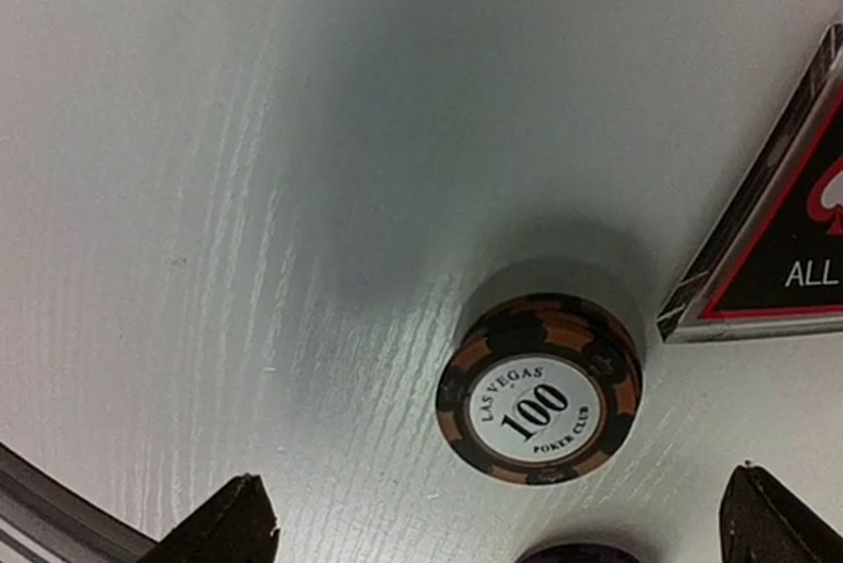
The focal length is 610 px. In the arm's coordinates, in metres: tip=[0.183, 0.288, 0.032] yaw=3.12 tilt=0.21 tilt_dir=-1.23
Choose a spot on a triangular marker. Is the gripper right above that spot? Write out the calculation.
Triangular marker: at (813, 210)
Spot straight below the gripper: (502, 431)
Error right in the picture ≈ 0.060 m
Error up in the picture ≈ 0.045 m
Picture right, in the arm's axes = (cos(yaw), sin(yaw)) = (cos(3.12), sin(3.12)) = (-1.000, 0.022)
Picture up, in the arm's axes = (-sin(yaw), cos(yaw)) = (-0.022, -1.000)
Move = error right * picture right + error up * picture up = 0.060 * (-1.000, 0.022) + 0.045 * (-0.022, -1.000) = (-0.061, -0.044) m
Target = tip + move = (0.183, 0.288) + (-0.061, -0.044) = (0.122, 0.244) m
Length of the move = sqrt((-0.061)^2 + (-0.044)^2) = 0.075 m
Lined up (within 0.02 m)? 0.075 >= 0.02, so no
